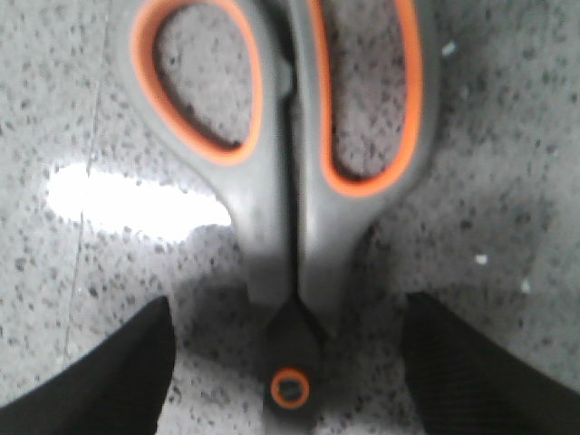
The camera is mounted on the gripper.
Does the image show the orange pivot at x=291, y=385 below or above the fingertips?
Below.
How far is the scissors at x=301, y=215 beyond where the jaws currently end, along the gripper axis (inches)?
0.4 in forward.
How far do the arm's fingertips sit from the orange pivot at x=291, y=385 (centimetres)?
roughly 1.8 cm
